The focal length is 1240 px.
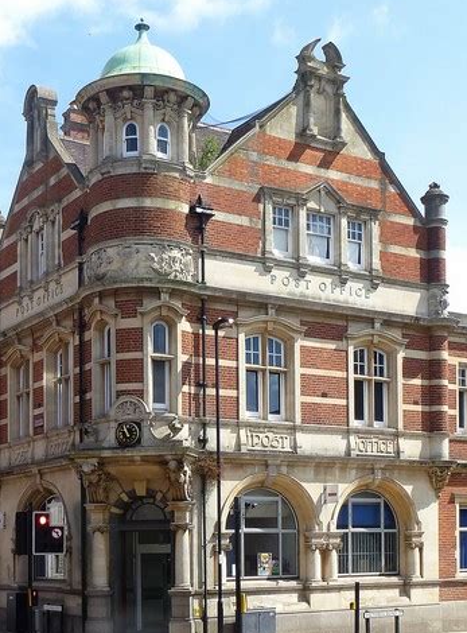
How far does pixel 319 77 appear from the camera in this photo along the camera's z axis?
3446 centimetres

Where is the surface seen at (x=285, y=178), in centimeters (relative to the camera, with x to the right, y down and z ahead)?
(142, -372, 3349)

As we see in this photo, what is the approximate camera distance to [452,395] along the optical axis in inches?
1458

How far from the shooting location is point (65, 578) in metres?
32.3

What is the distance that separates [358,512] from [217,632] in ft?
20.1

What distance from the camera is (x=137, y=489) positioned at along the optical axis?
30313 mm

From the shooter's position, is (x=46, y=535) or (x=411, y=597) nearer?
(x=46, y=535)

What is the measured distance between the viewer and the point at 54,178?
35.2 meters

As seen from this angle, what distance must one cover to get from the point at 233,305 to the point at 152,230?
118 inches

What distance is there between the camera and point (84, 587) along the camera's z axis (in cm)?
3055

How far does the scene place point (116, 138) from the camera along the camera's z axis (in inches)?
1223

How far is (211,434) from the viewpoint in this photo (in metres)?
30.9

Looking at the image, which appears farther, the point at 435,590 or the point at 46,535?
the point at 435,590

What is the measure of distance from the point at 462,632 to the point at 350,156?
45.3 ft

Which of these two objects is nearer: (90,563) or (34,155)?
(90,563)

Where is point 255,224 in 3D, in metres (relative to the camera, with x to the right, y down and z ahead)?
(0.57, -2.42, 32.67)

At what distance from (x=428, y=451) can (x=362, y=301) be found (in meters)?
4.81

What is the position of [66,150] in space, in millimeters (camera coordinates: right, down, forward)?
(-4849, -4829, 36052)

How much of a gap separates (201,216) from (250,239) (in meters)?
1.76

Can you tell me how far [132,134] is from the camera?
31.1m

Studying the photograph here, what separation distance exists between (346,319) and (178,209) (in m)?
6.12
